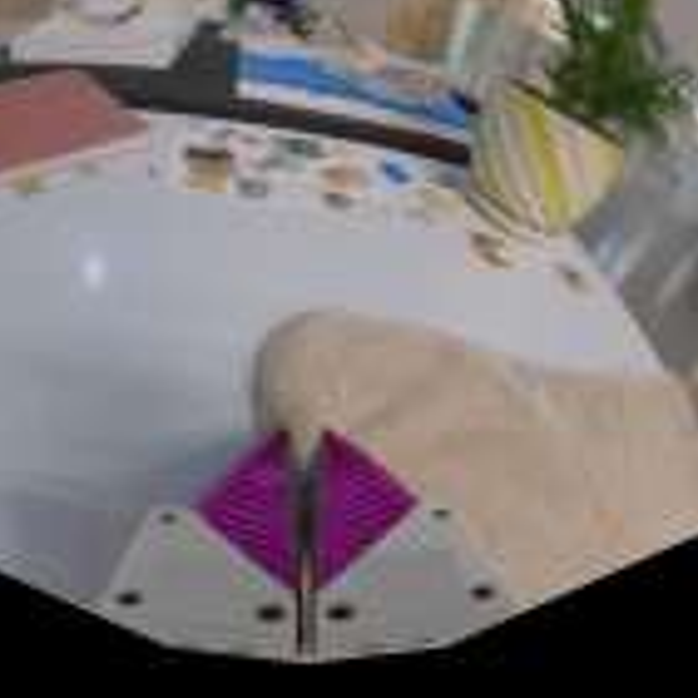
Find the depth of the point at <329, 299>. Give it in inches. around 11.5 in
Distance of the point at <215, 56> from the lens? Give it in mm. around 683 mm
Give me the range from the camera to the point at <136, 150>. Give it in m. around 0.338 m
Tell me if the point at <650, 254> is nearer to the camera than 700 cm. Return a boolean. true
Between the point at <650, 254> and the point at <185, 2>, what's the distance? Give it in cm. around 416.4 cm
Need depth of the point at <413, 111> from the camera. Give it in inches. around 25.4 in
